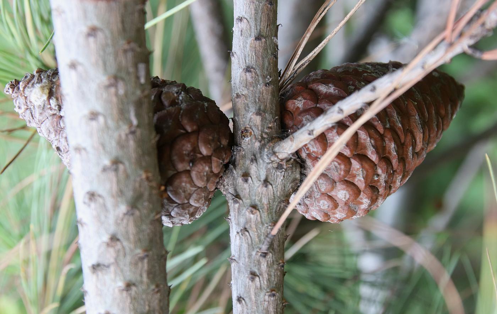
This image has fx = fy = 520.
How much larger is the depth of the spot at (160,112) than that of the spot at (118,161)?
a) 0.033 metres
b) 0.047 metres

a

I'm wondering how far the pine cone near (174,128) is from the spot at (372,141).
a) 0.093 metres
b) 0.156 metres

a

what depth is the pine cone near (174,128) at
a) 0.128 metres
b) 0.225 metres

b

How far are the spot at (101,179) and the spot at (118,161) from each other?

0.010 metres

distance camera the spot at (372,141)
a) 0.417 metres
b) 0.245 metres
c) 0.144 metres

b

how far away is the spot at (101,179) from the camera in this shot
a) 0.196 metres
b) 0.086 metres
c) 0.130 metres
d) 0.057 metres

a

